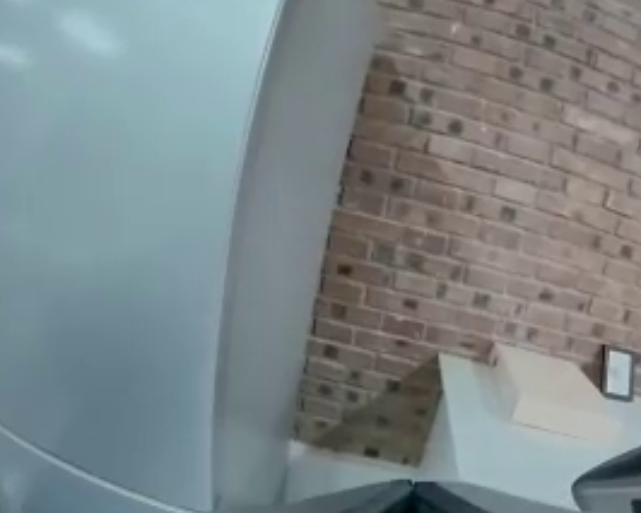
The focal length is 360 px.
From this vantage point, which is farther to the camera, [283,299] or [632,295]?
[632,295]

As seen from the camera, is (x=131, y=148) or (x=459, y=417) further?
(x=459, y=417)

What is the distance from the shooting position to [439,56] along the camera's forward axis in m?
0.800

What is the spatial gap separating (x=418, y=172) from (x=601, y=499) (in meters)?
0.778

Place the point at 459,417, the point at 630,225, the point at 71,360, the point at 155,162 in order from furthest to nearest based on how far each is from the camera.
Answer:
the point at 630,225 → the point at 459,417 → the point at 71,360 → the point at 155,162

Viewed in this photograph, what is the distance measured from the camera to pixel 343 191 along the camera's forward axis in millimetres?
886

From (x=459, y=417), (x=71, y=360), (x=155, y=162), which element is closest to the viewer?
(x=155, y=162)

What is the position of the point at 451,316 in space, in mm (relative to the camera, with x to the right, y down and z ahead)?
(326, 148, 862)

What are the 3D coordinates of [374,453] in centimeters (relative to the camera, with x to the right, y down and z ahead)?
(14.0, 56.8, 94.7)

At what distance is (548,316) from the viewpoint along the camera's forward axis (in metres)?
0.806

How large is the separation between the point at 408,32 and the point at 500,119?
11.95 inches

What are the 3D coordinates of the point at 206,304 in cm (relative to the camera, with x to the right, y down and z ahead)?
(-10.9, 4.4, 34.6)

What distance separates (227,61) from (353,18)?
332 mm

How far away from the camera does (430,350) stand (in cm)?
88.3

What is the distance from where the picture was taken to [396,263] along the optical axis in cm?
87.9

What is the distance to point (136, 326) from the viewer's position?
14.35 inches

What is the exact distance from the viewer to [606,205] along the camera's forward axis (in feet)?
2.446

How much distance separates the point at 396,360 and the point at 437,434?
0.789ft

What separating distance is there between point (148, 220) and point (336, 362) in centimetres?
70.0

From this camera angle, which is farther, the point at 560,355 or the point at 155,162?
the point at 560,355

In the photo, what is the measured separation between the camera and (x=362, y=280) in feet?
2.956

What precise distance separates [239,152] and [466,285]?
695 millimetres

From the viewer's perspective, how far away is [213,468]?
0.382 metres
